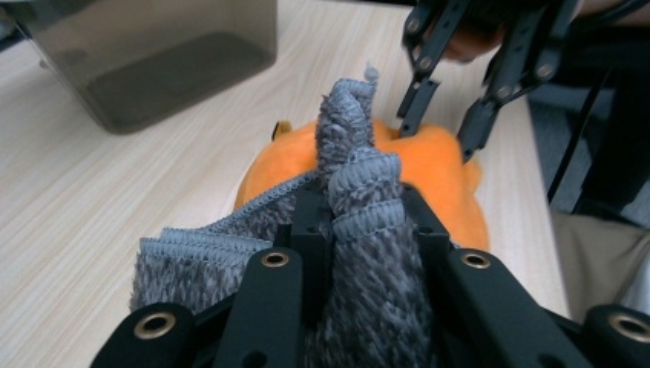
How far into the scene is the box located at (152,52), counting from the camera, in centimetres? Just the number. 26.8
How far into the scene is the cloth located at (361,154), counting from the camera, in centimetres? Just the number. 8.9
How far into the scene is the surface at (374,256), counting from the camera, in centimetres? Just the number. 7.4
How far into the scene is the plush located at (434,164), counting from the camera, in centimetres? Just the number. 13.5
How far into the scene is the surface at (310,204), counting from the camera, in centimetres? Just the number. 9.2
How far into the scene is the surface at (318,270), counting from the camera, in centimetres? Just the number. 7.8
